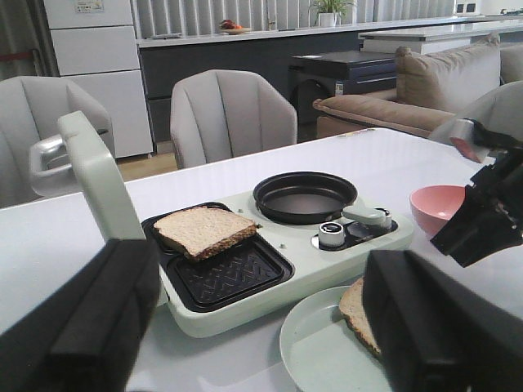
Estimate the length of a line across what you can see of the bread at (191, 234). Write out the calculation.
Actual size ≈ 10.5 cm
Edge pixels: (169, 246), (234, 213)
Size in pixels = √((234 - 169)² + (246 - 213)²) = 73 px
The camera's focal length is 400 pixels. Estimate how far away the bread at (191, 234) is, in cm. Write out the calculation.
Depth = focal length · actual size / size in pixels = 400 · 10.5 / 73 = 57.5 cm
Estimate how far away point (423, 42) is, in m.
2.455
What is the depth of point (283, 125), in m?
1.489
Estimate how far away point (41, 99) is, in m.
1.582
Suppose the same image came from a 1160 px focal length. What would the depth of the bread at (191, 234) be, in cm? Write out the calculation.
Depth = focal length · actual size / size in pixels = 1160 · 10.5 / 73 = 166.8 cm
